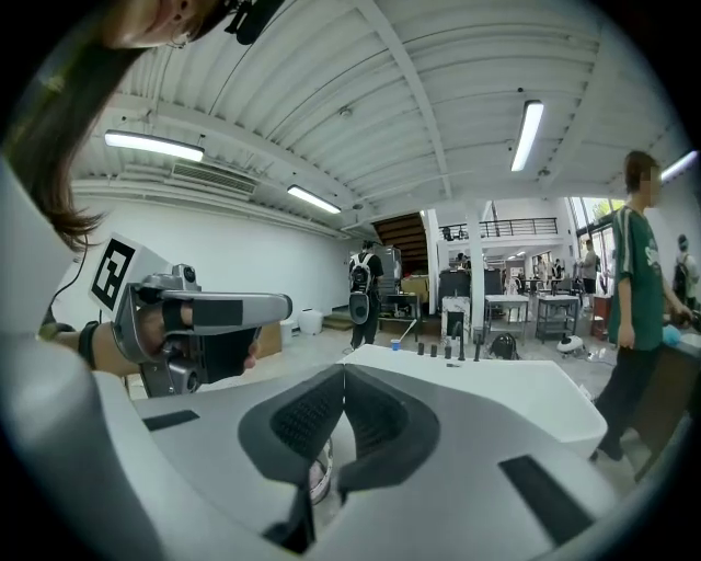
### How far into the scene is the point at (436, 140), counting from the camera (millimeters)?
Its depth is about 1401 mm.

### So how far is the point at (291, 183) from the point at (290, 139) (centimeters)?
Looks like 96.4 cm.

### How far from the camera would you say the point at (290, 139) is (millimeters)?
Around 1550 mm.

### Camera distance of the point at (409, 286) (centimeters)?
I'd estimate 328.7 cm.

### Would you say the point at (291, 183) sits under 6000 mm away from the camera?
Yes.

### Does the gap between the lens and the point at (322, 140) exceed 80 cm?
Yes.

